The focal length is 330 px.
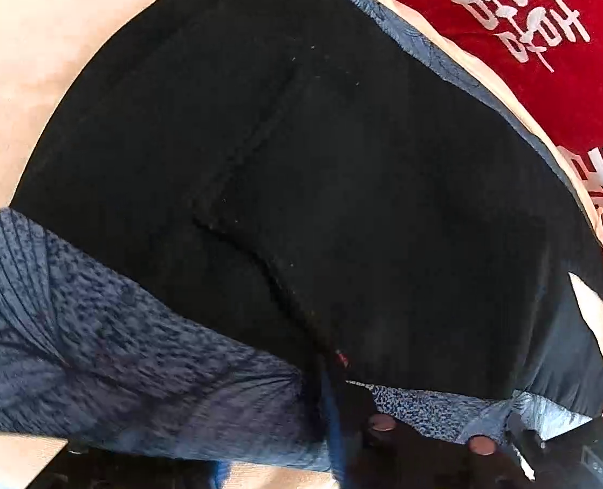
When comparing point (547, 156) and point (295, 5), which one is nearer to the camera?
point (295, 5)

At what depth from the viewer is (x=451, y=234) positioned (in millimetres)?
211

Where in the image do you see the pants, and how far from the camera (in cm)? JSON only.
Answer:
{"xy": [306, 175], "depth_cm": 16.0}

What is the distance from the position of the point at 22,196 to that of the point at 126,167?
46 mm

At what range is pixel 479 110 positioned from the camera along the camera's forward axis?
27.9cm

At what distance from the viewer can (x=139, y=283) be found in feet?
0.365

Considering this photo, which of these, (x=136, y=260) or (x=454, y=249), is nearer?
(x=136, y=260)

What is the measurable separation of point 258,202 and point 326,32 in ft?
0.481

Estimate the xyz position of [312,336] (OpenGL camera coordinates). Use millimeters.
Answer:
(5, -39, -140)

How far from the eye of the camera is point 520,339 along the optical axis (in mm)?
214

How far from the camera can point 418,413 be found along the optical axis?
16.5cm

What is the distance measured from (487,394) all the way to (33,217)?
0.938ft

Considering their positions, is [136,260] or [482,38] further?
[482,38]

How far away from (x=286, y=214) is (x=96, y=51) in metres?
0.135

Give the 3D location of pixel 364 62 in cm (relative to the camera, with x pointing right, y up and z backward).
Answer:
(4.7, 13.2, -21.2)

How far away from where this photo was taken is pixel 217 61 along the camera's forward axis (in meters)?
0.147

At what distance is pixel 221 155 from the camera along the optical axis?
0.138 meters

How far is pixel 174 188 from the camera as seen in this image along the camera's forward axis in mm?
126
